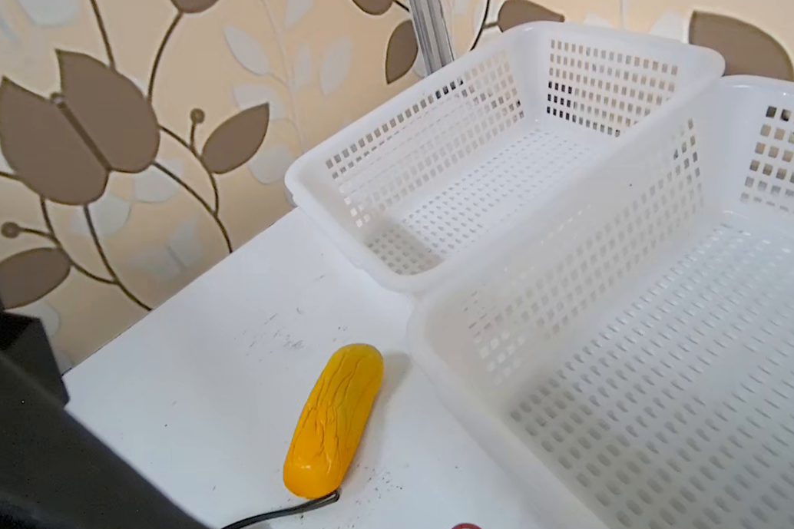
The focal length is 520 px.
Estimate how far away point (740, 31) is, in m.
0.457
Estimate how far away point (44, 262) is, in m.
0.591
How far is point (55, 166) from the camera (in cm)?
56.1
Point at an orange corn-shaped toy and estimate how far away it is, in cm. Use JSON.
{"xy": [339, 405], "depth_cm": 39.6}
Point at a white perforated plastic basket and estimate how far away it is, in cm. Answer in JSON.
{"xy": [785, 360], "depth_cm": 35.4}
